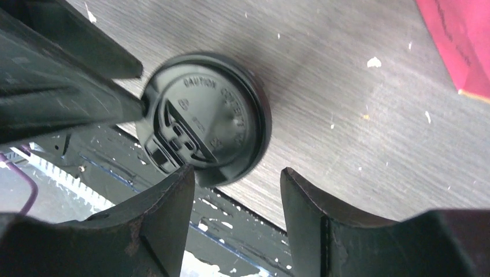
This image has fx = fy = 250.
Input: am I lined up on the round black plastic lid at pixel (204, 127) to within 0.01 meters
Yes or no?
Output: no
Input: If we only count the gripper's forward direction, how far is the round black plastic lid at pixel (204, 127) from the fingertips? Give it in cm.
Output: about 2.1 centimeters
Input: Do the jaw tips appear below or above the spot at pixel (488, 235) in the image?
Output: above
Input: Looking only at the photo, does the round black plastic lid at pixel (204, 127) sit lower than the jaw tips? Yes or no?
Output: no
